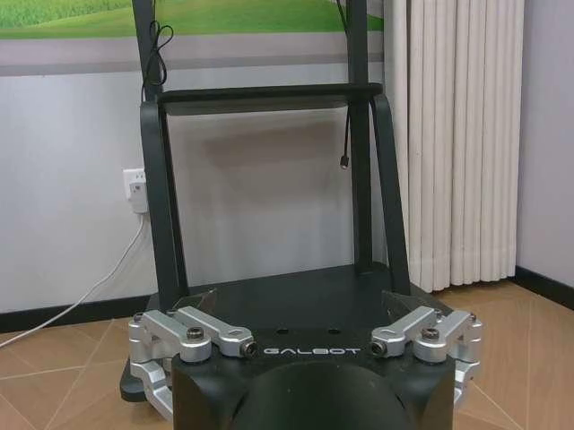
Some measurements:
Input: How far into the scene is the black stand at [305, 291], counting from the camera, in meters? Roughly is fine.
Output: 0.93
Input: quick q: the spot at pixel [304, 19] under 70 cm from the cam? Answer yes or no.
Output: No.
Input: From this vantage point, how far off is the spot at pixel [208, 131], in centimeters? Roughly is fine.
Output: 98
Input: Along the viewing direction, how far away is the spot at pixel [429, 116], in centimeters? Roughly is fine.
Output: 93
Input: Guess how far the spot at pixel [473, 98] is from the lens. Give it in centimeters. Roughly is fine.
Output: 94
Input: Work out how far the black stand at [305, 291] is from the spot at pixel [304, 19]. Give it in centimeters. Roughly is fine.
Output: 75
